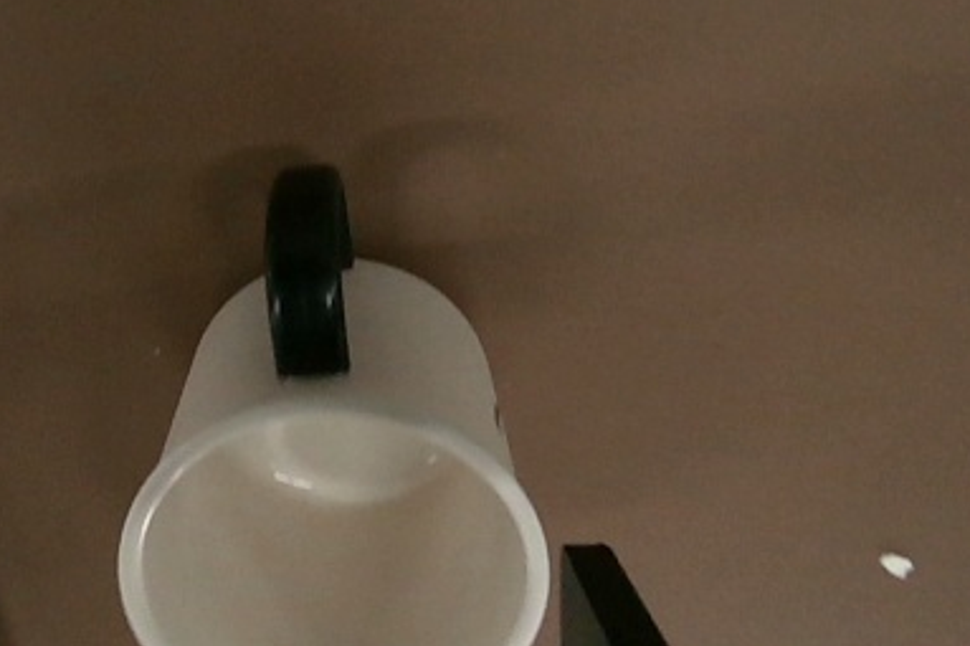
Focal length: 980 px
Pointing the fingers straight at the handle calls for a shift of 5 mm right and 50 mm up.
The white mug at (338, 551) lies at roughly 286 mm from the camera.
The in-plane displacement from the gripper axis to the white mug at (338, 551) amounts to 11 mm right and 55 mm down.
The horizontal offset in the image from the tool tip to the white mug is 11 mm right.
